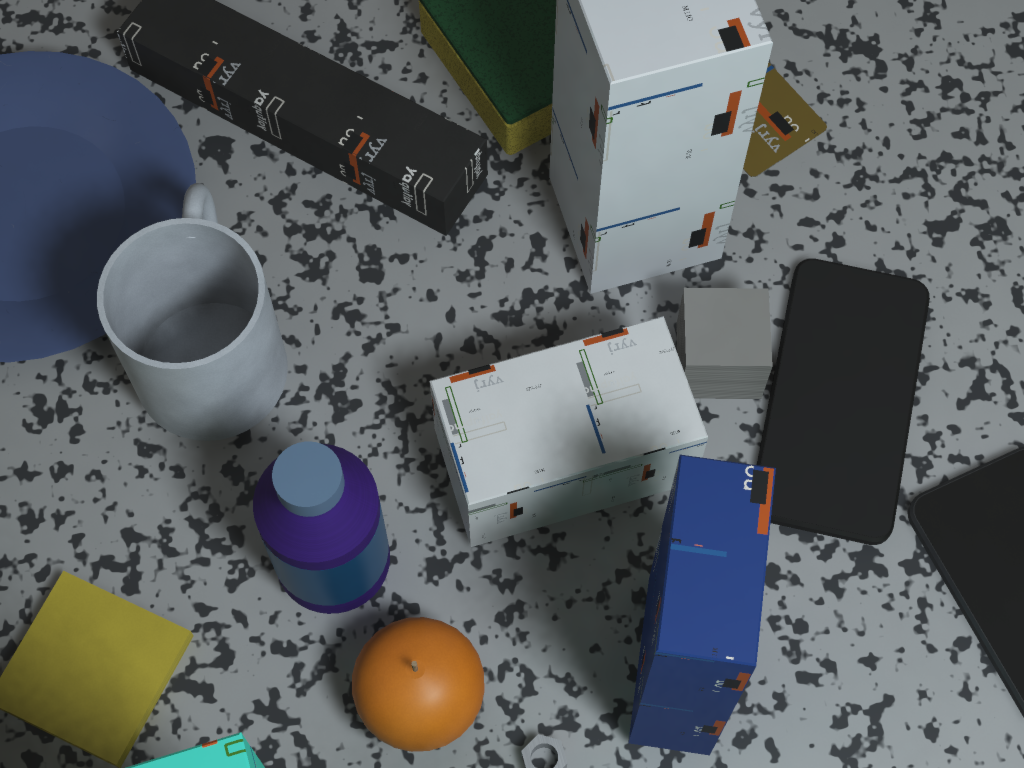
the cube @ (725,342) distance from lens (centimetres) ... 87.5
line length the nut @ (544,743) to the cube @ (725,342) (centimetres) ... 21.3
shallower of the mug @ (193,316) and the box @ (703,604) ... box
